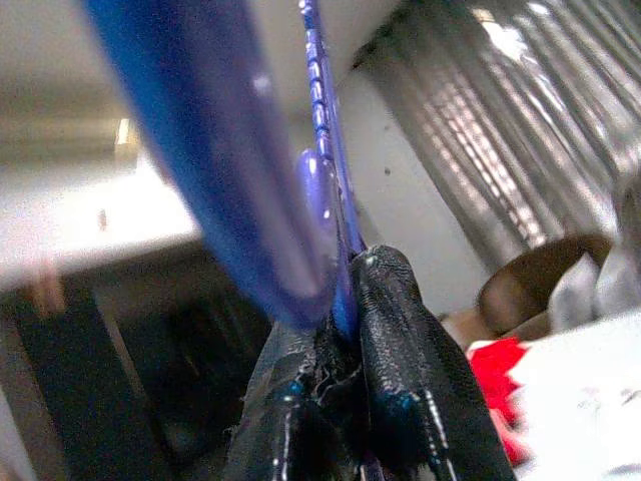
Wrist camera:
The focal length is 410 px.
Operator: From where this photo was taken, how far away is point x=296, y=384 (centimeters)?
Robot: 6.1 cm
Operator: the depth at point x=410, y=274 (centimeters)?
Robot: 8.2 cm
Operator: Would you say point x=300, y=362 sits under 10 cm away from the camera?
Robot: Yes
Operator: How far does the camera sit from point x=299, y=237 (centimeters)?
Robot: 6.5 cm
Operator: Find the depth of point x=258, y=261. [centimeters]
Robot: 6.4 cm
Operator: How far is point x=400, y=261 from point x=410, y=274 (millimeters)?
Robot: 4 mm
